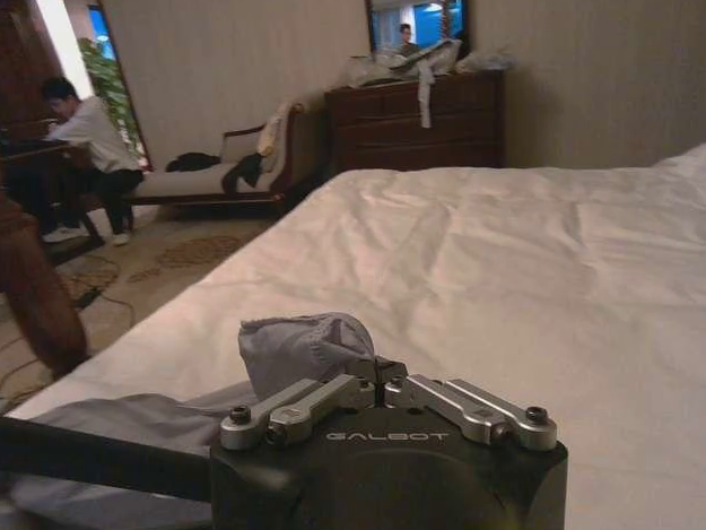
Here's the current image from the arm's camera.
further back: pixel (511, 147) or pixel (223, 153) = pixel (223, 153)
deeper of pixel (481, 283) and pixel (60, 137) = pixel (60, 137)
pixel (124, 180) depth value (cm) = 353
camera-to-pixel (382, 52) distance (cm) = 309
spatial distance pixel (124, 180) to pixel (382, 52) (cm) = 224
